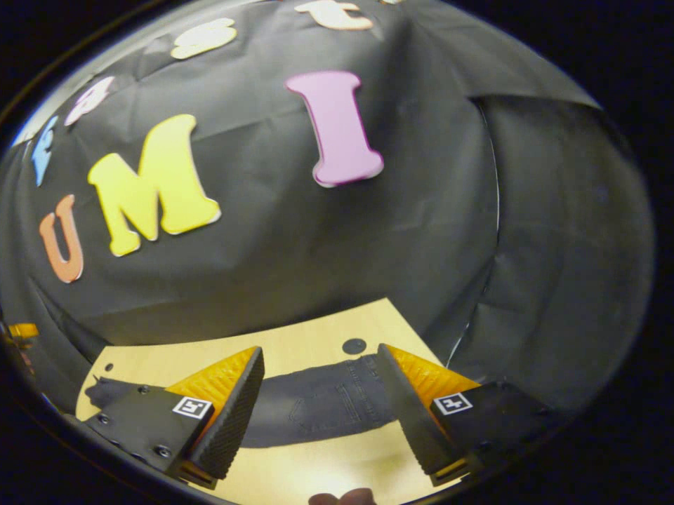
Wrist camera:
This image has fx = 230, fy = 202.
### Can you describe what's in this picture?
A fisheye view shows a two-fingered gripper over a light wooden surface with a dark patch on it, in front of black sheeting decorated with colorful cut-out letters.

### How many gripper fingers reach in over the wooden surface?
There are two gripper fingers.

### Where along the depth axis is the spot at pixel <333, 230>, counting from the camera?
51.4 cm

### At what distance from the camera does the small round grommet at <354, 346> appear?
47.7 cm

### Next, the distance between the spot at pixel <275, 212> and the small round grommet at <354, 346>.
38.5 cm

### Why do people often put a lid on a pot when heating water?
A lid traps heat, so the water boils sooner.

